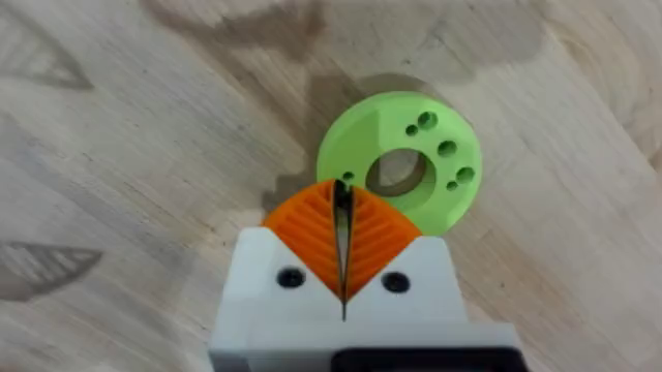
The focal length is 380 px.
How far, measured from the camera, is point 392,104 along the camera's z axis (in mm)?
197

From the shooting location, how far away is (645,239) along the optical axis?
26.6 centimetres

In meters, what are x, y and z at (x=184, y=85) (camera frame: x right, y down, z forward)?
(-0.079, -0.050, 0.198)

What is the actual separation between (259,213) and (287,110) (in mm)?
65

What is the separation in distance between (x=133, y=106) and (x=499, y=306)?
27.1 centimetres

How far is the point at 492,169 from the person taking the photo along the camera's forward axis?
0.234 m

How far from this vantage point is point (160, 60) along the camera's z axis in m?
0.192

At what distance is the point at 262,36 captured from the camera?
19.3 cm

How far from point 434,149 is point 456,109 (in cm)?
3.2

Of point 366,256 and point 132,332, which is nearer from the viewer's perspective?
point 366,256

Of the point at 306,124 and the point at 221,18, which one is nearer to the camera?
the point at 221,18

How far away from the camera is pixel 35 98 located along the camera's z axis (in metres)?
0.193

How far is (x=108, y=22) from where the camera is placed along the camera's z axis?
184 mm

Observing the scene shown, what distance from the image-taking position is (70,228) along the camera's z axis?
220 millimetres

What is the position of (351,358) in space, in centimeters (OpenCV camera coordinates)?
(0.4, 4.6, 9.9)

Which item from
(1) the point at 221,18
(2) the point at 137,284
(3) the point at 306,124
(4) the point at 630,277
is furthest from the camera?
(4) the point at 630,277

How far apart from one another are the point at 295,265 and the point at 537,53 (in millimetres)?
177

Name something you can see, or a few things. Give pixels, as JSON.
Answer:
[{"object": "green ring", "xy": [398, 169]}]
